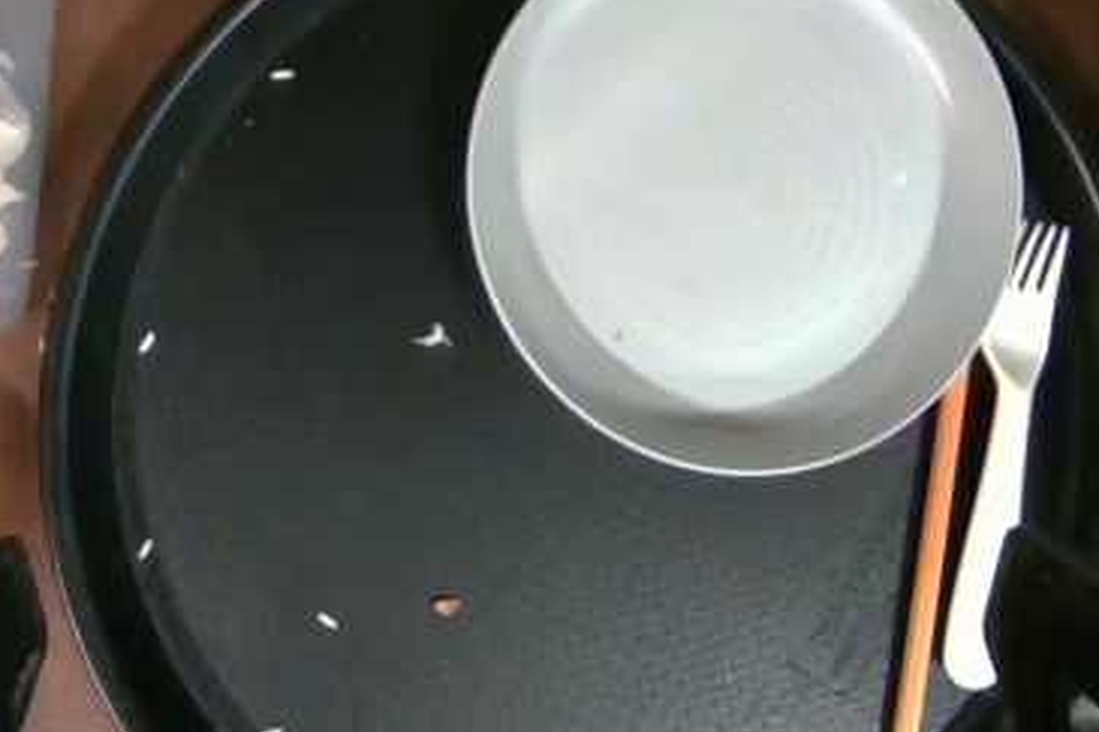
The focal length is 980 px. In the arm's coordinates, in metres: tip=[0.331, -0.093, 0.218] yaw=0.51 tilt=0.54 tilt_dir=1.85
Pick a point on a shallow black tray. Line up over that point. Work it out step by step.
Shallow black tray: pixel (350, 474)
Where the gripper would land: (425, 391)
Error right in the image: about -0.023 m
Error up in the image: about -0.026 m
Image right, in the arm's axes = (cos(yaw), sin(yaw)) = (cos(0.51), sin(0.51)) = (0.873, 0.488)
Image up, in the arm's axes = (-sin(yaw), cos(yaw)) = (-0.488, 0.873)
Move = error right * image right + error up * image up = -0.023 * (0.873, 0.488) + (-0.026) * (-0.488, 0.873) = (-0.007, -0.034) m
Goal = tip + move = (0.331, -0.093) + (-0.007, -0.034) = (0.324, -0.127) m
Length of the move = sqrt((-0.007)^2 + (-0.034)^2) = 0.035 m
Already lined up (within 0.02 m)? 0.035 >= 0.02, so no
